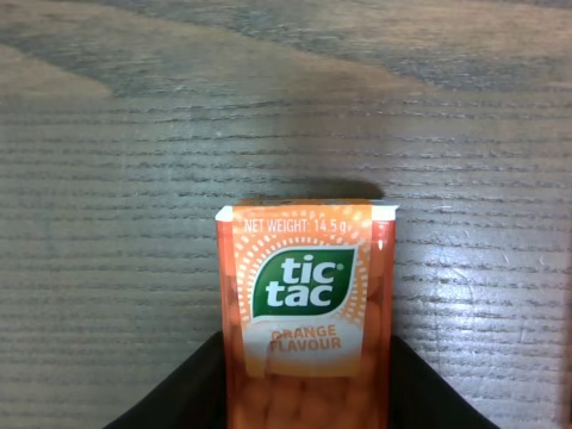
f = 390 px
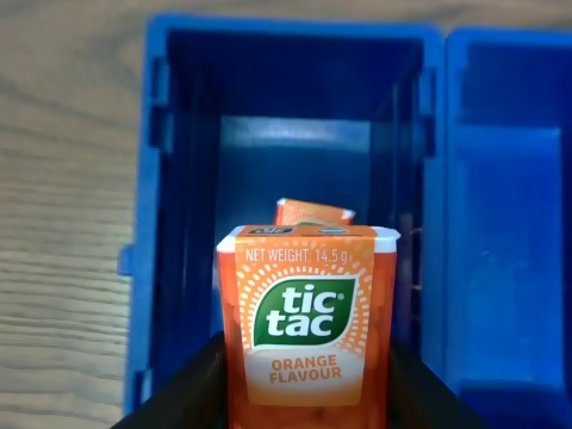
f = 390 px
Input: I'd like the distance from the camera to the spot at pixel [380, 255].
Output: 2.9 inches
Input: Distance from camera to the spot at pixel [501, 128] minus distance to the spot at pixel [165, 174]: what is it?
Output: 2.9 inches
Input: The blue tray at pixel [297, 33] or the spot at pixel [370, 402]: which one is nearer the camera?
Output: the spot at pixel [370, 402]
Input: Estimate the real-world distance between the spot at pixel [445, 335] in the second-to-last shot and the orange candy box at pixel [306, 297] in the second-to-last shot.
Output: 1.7 inches
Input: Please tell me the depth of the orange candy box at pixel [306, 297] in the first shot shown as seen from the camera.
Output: 3.1 inches
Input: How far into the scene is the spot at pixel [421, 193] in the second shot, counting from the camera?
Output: 5.0 inches
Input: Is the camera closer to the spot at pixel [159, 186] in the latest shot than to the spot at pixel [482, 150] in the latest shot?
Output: yep
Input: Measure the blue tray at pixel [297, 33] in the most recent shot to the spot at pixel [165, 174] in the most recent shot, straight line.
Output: 2.6 inches
